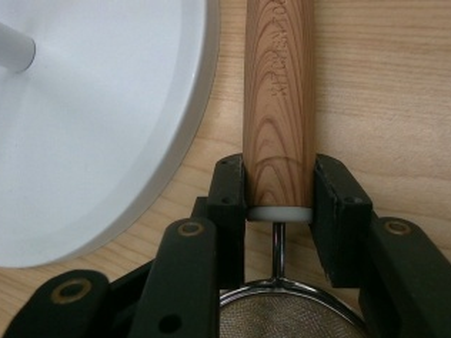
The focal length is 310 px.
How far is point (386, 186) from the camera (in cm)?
10.3
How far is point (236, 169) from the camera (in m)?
0.09
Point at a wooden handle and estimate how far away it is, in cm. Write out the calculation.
Pixel: (279, 153)
Edges: (244, 105), (314, 105)
Span in pixels = 314 - 244 = 70 px
Real span: about 2.0 cm
Distance = focal length * real span / span in pixels = 310 * 2.0 / 70 = 8.9 cm
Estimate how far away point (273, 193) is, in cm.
8.6
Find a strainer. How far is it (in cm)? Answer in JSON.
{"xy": [273, 300], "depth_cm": 8.6}
